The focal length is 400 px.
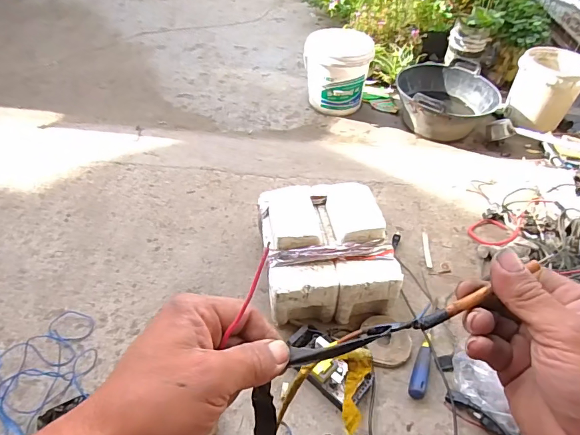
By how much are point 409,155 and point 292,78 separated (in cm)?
63.8

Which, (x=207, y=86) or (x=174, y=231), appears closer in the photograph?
(x=174, y=231)

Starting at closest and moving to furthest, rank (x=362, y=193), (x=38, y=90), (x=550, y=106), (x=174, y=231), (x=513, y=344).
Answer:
(x=513, y=344), (x=362, y=193), (x=174, y=231), (x=550, y=106), (x=38, y=90)

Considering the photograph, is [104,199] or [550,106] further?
[550,106]

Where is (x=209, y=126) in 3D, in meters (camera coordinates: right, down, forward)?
(-0.279, -0.316, 1.405)

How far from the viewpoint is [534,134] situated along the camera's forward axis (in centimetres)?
138.2

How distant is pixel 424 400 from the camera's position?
28.23 inches

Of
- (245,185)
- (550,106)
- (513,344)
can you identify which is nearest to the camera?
(513,344)

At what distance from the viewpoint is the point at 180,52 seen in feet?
5.640

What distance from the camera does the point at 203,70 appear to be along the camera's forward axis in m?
1.640

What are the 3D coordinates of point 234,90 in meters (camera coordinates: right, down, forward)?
(-0.212, -0.493, 1.559)

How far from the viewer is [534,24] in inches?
56.87

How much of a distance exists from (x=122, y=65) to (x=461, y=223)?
1.442 m

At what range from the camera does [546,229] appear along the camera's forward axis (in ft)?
3.206

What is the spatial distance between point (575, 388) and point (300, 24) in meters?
2.022

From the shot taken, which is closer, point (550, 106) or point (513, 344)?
point (513, 344)

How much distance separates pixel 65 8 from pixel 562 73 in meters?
2.126

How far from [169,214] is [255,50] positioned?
3.481 feet

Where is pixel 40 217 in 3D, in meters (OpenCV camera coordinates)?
(-0.593, -0.001, 0.986)

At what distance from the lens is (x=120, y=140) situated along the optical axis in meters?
1.250

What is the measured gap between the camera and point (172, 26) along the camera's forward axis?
1.873 meters

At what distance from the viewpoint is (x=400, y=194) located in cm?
111.5

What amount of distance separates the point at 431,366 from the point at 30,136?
126.4 cm
